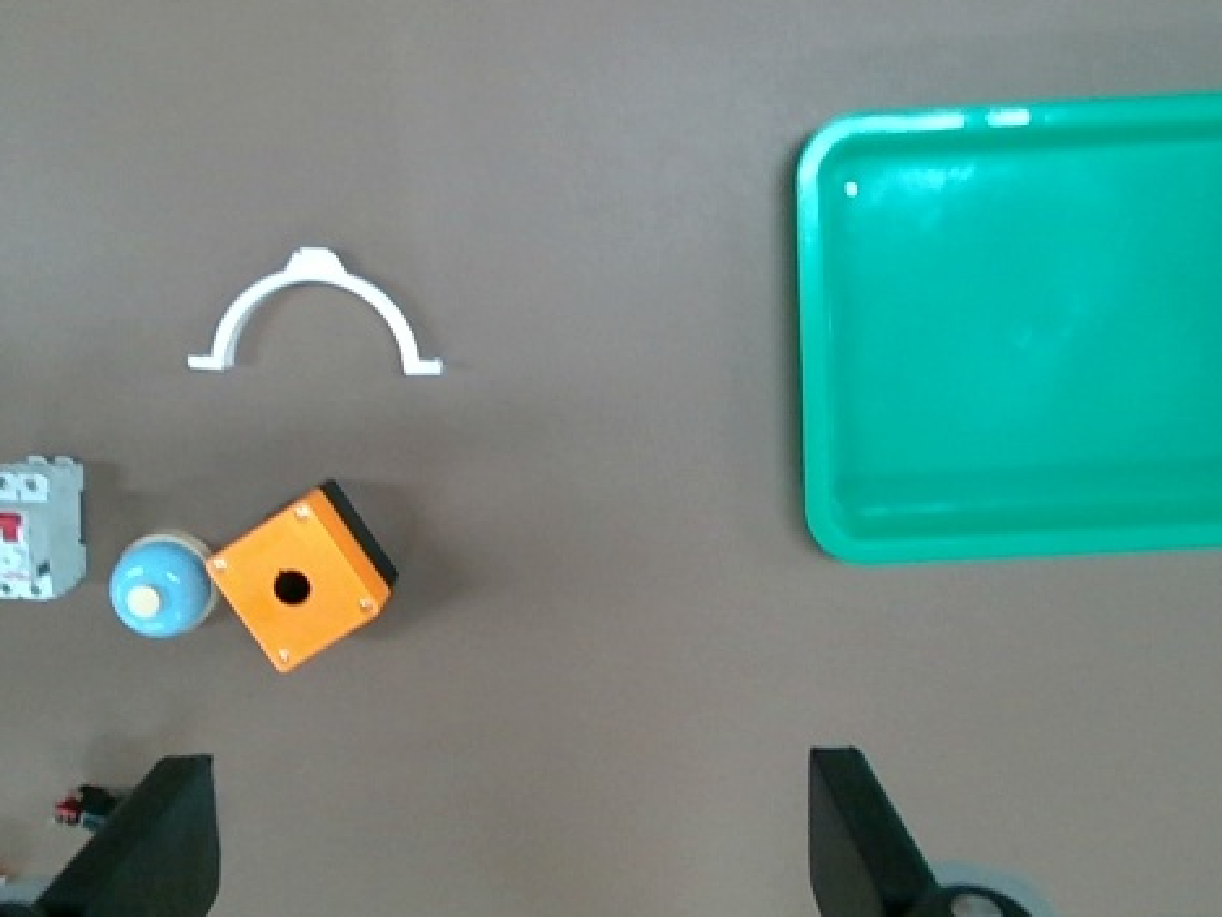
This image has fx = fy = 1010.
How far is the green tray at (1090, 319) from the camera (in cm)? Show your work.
Real size ≈ 26.2 cm
Edge pixels: (1085, 103), (1106, 550)
Size in pixels = √((1106 − 1085)² + (550 − 103)²) = 447 px
Distance from the camera = focal length × real size / size in pixels = 1010 × 26.2 / 447 = 59.2 cm
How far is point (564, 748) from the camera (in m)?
0.654
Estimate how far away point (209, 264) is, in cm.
61.3
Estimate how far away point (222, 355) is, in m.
0.601
